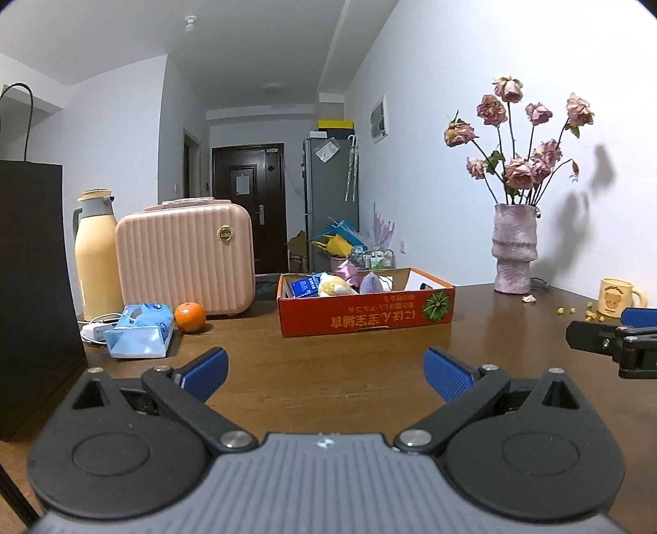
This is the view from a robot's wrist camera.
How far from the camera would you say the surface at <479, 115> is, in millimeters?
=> About 561 millimeters from the camera.
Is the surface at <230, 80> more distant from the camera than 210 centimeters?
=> Yes.
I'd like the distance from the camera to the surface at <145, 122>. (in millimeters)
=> I'd estimate 2265 millimeters.
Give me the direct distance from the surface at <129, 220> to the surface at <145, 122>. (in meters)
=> 2.533 meters
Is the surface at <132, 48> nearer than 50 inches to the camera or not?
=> No.
